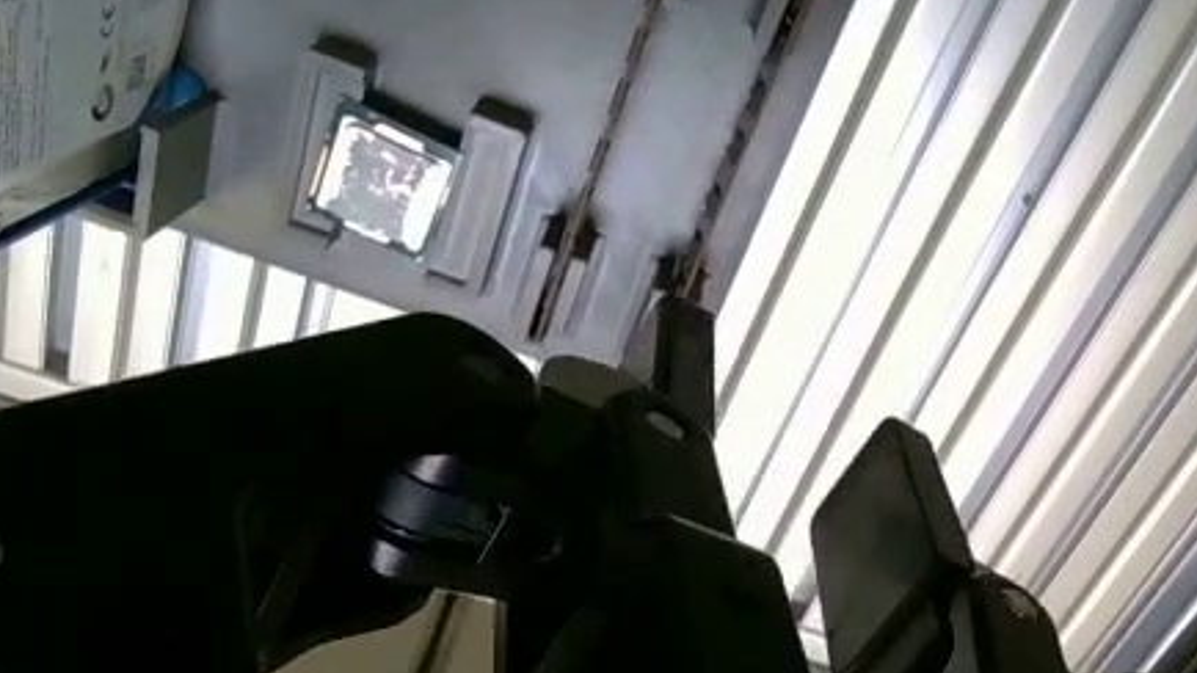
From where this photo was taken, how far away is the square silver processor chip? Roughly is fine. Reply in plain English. In camera coordinates, the square silver processor chip has a depth of 32 centimetres.
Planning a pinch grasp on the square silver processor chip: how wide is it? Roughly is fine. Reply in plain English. The square silver processor chip is roughly 4 centimetres across.
